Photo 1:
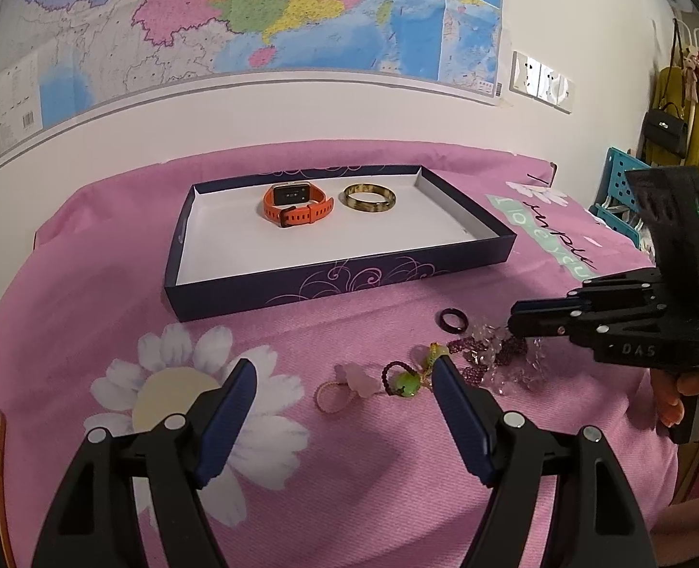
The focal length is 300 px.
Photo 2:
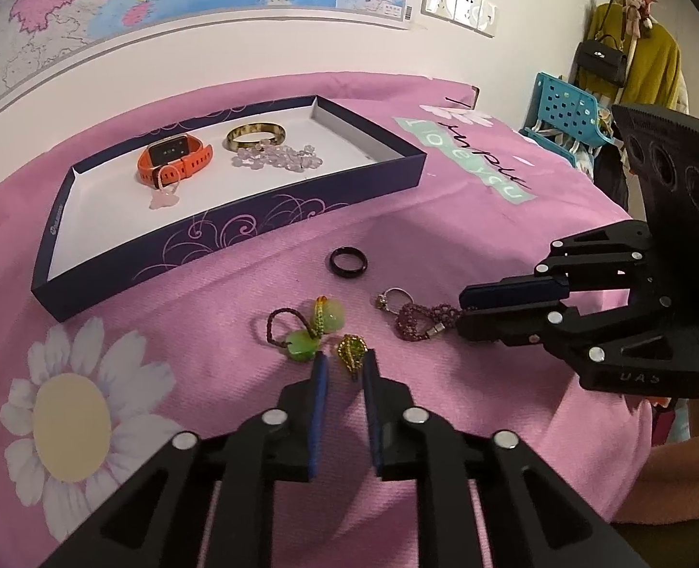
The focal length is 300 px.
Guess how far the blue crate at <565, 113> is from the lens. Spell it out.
sixty-four centimetres

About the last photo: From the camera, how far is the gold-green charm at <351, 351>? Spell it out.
thirteen centimetres

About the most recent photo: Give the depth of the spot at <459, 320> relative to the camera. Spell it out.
fourteen centimetres

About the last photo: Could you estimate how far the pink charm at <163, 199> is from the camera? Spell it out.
nineteen centimetres

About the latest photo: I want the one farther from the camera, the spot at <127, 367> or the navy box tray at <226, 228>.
the navy box tray at <226, 228>

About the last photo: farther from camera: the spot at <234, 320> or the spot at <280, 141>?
the spot at <280, 141>

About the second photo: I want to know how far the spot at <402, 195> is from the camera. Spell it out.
twenty-three centimetres

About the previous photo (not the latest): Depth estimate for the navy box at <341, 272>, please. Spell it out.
twenty centimetres

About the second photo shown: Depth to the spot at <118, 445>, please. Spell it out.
nine centimetres

